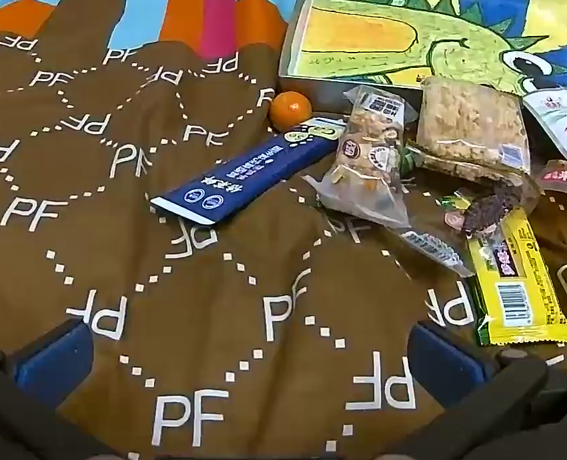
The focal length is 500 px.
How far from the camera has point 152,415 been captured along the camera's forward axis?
197 millimetres

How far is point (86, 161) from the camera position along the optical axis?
11.50 inches

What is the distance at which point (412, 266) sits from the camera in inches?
10.66

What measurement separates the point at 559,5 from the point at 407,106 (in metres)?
0.34

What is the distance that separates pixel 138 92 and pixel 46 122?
0.249 feet

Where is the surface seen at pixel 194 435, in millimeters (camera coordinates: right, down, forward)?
(-36, 86, 191)

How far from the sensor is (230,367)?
216 millimetres

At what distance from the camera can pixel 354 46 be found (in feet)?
1.53

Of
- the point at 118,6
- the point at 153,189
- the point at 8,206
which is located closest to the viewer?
the point at 8,206

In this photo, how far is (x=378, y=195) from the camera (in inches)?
10.28

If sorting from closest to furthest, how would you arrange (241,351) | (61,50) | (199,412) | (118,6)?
(199,412), (241,351), (61,50), (118,6)

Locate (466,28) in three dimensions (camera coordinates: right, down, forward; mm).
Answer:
(204, -218, 485)

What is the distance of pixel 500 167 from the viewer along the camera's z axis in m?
0.28

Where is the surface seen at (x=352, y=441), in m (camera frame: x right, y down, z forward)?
(0.028, 0.084, 0.183)

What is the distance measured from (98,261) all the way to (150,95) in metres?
0.16

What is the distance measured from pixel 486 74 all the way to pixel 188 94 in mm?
282

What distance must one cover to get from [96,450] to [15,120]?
30.8 centimetres

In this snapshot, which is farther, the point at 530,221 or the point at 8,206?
the point at 530,221

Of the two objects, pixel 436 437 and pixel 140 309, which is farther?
pixel 140 309

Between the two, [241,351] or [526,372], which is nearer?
[526,372]

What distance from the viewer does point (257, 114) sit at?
0.37 meters

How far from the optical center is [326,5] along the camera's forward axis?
517 mm
